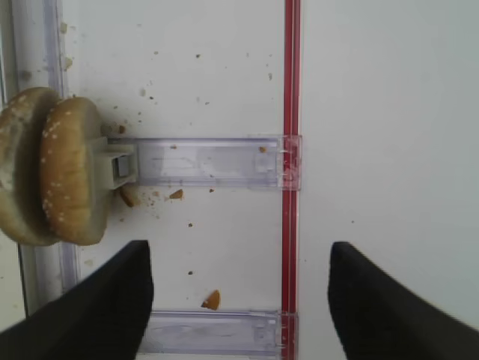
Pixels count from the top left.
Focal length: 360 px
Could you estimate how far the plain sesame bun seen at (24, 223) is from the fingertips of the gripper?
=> Roughly 12.5 cm.
